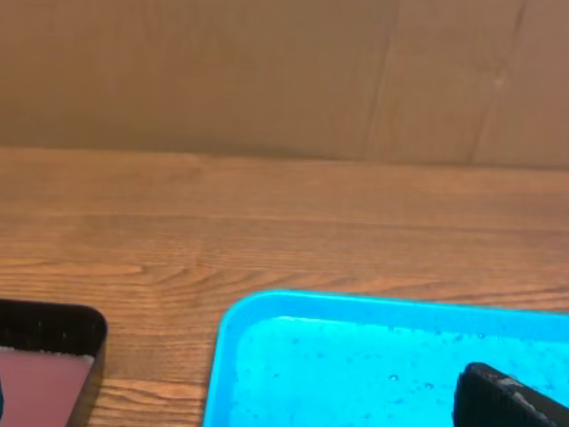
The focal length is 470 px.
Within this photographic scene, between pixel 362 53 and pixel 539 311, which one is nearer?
pixel 539 311

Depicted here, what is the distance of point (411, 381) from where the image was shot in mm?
311

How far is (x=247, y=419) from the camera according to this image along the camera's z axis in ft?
0.893

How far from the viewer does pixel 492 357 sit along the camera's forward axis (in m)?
0.340

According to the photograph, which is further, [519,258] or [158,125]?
[158,125]

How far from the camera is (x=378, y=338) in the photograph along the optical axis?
0.342 m

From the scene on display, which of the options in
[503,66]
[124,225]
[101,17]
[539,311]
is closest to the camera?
[539,311]

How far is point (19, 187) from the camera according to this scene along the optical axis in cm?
48.9

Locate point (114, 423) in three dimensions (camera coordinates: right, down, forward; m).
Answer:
(-0.099, 0.122, 0.260)

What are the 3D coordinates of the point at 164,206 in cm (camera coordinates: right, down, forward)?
(-12.8, -0.8, 48.3)

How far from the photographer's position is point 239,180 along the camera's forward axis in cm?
55.0

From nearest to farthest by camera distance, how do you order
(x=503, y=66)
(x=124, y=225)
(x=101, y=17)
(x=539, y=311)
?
1. (x=539, y=311)
2. (x=124, y=225)
3. (x=101, y=17)
4. (x=503, y=66)

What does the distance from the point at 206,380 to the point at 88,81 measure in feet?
1.413

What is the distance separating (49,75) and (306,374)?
0.489 metres

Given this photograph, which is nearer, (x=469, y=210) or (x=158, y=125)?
(x=469, y=210)

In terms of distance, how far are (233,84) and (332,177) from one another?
166 mm

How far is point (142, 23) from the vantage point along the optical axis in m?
0.528

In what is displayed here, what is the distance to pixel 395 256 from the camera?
44.3 centimetres

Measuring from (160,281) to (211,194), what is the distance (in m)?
0.161

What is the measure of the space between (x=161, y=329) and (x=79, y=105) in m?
0.381

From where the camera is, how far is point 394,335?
13.67 inches

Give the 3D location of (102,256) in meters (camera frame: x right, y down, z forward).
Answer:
(-0.161, 0.038, 0.397)

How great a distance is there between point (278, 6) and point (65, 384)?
441 millimetres
